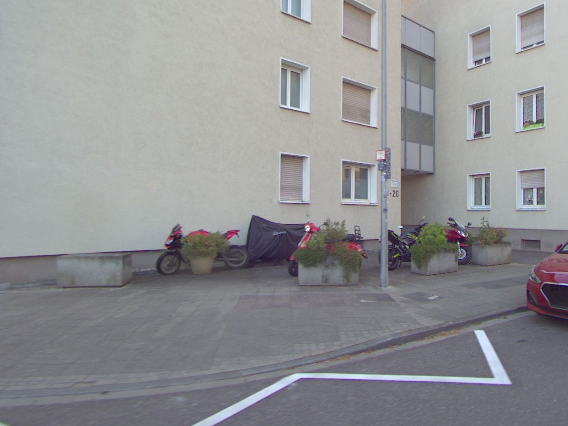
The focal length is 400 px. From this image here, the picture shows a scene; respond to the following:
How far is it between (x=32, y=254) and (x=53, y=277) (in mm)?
662

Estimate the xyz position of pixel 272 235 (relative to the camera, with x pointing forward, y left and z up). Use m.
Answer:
(10.45, 0.29, -0.56)

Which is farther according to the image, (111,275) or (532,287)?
(111,275)

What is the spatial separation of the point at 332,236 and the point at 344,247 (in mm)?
413

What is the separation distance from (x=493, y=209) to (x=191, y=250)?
44.1 feet

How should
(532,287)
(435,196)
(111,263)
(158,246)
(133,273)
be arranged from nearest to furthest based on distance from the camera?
(532,287), (111,263), (133,273), (158,246), (435,196)

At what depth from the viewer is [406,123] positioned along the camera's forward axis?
17.9m

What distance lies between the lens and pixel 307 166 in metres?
12.5

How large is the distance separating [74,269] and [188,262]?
2.13 meters

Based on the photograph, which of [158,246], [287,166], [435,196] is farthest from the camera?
[435,196]

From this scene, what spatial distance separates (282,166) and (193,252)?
505 centimetres

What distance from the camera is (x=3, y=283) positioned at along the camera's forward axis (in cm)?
805

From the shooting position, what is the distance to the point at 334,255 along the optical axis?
796cm

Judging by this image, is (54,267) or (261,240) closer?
(54,267)

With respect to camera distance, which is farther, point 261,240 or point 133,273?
point 261,240

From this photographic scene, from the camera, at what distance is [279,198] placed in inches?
465

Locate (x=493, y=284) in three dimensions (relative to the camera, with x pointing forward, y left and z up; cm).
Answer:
(777, -429, -141)

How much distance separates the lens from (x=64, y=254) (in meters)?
8.03

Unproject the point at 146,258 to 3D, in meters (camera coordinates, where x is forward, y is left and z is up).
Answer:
(9.85, 3.23, -1.04)

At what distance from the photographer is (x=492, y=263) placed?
1055 centimetres

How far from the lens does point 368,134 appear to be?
14.1 m

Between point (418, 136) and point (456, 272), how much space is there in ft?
34.8

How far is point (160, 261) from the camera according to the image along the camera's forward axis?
920 centimetres
